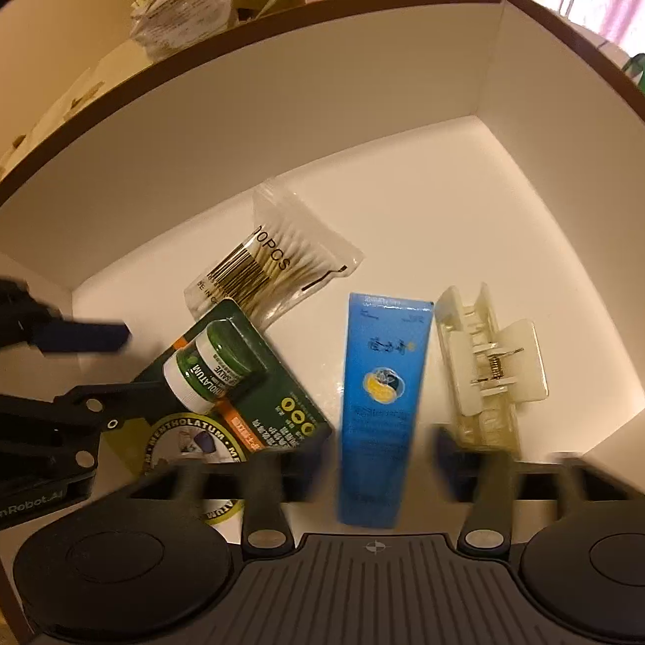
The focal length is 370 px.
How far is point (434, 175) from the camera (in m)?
0.232
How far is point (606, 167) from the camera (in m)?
0.151
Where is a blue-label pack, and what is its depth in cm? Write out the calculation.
Pixel: (388, 330)
Edges: (343, 408), (414, 416)
Size in pixels = sqrt((414 - 343)^2 + (416 - 408)^2) = 71 px
True size: about 3.5 cm
Depth = focal length * true size / size in pixels = 370 * 3.5 / 71 = 18.2 cm
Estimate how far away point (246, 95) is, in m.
0.154
